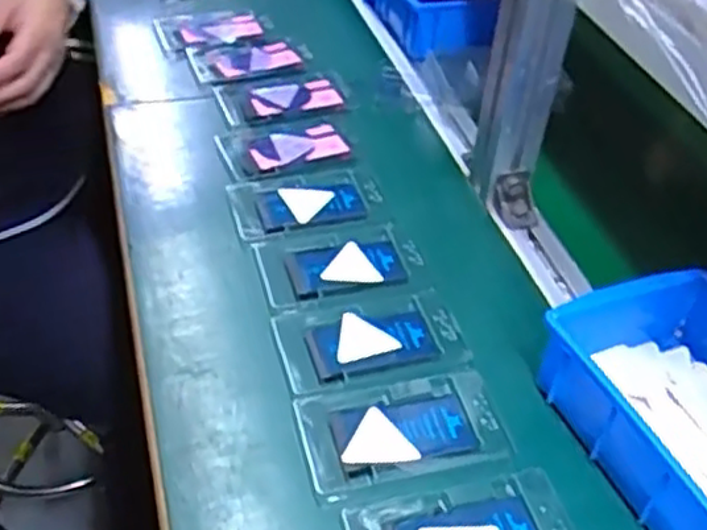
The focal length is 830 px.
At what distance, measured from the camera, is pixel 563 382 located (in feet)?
1.71

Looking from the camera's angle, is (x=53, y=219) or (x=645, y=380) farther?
(x=53, y=219)

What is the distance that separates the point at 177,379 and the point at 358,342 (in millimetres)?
124

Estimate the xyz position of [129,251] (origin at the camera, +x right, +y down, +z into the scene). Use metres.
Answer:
(-0.173, -0.011, 0.641)

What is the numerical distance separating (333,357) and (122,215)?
235mm

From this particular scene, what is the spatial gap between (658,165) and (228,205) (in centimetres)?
95.4

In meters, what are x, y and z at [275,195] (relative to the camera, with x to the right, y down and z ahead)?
(-0.064, -0.057, 0.683)

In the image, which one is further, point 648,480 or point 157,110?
point 157,110

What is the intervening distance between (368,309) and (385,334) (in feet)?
0.10

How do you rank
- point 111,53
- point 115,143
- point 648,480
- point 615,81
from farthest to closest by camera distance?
point 615,81 → point 111,53 → point 115,143 → point 648,480

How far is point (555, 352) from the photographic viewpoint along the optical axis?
512 millimetres

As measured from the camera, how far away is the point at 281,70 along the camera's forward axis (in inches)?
31.98

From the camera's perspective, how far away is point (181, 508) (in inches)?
19.00

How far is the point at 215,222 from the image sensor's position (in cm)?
66.2

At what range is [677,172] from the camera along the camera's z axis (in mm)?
1406

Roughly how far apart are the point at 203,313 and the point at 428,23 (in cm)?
39.6

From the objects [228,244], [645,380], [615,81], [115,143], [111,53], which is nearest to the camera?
[645,380]

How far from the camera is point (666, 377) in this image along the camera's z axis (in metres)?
0.55

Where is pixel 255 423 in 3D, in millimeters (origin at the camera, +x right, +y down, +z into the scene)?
(-62, 101, 528)

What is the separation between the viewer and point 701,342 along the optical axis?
577mm

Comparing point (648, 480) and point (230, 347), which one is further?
point (230, 347)

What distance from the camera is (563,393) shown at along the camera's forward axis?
0.52 m

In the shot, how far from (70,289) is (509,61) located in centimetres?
53.5
